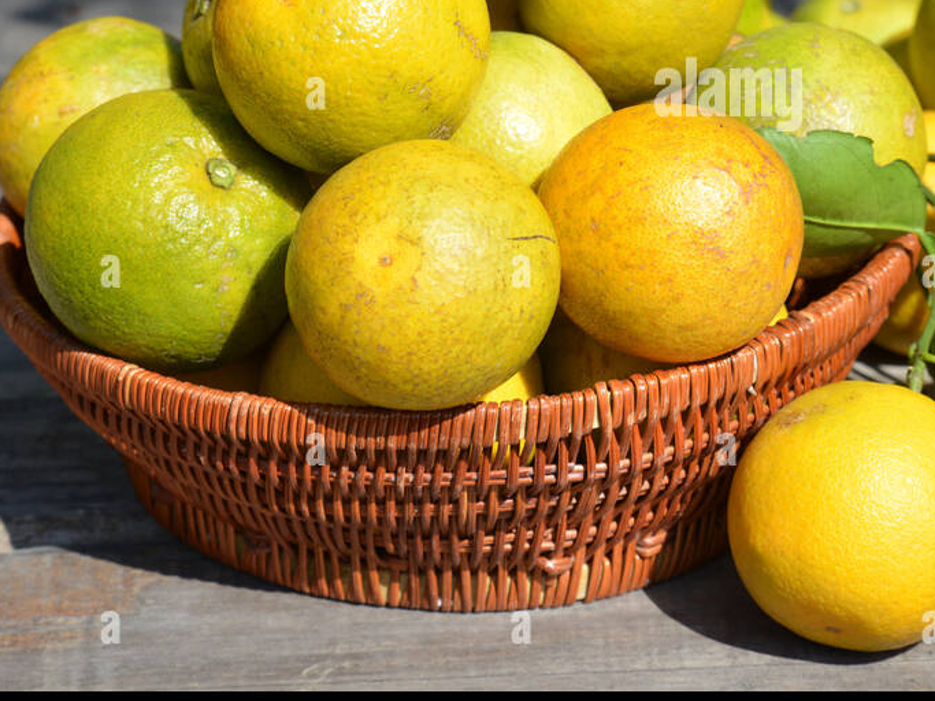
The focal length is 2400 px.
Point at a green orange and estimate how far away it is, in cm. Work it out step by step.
Location: (163, 230)
Edges: (99, 106), (234, 358)
Size in the image = sqrt((234 - 99)^2 + (358 - 106)^2) = 286 px
Actual size ≈ 7.5 cm
Distance from the camera = focal length * actual size / size in the image = 2400 * 7.5 / 286 = 62.9 cm
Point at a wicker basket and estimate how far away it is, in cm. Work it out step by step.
Location: (451, 462)
Edges: (123, 462), (850, 368)
Size in the image = sqrt((850 - 123)^2 + (462 - 368)^2) = 733 px
Actual size ≈ 19.3 cm
Distance from the camera = focal length * actual size / size in the image = 2400 * 19.3 / 733 = 63.2 cm
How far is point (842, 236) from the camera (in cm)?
69.4
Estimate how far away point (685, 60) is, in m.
0.722
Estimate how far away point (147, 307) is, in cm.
62.4
